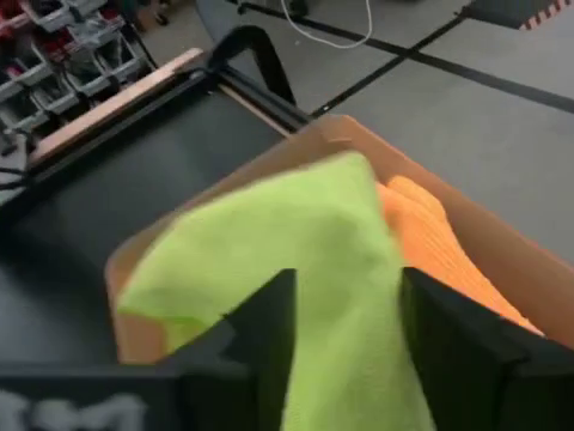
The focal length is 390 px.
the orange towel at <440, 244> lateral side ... Right.
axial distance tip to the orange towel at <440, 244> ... 36 mm.
